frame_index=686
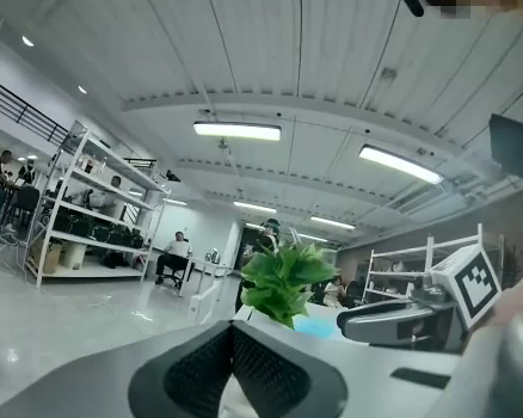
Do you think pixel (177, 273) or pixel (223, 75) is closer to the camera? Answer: pixel (223, 75)
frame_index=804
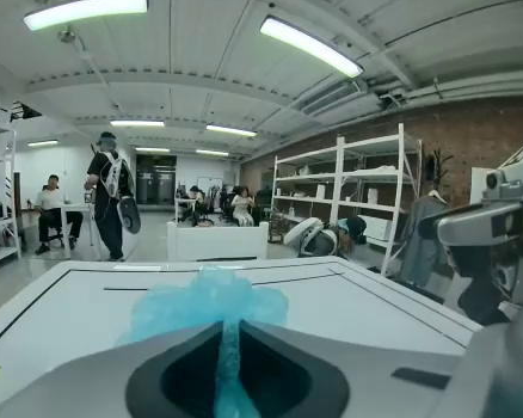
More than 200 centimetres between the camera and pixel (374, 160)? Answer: yep
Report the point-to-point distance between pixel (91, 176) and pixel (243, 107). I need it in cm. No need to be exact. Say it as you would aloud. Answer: three hundred twenty-three centimetres
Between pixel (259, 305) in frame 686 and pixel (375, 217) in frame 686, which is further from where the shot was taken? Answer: pixel (375, 217) in frame 686
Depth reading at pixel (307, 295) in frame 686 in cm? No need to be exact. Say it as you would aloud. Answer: forty-eight centimetres
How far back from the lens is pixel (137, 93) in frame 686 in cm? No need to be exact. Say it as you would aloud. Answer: two hundred sixteen centimetres
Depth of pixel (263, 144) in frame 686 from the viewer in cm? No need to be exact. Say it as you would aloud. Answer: three hundred three centimetres
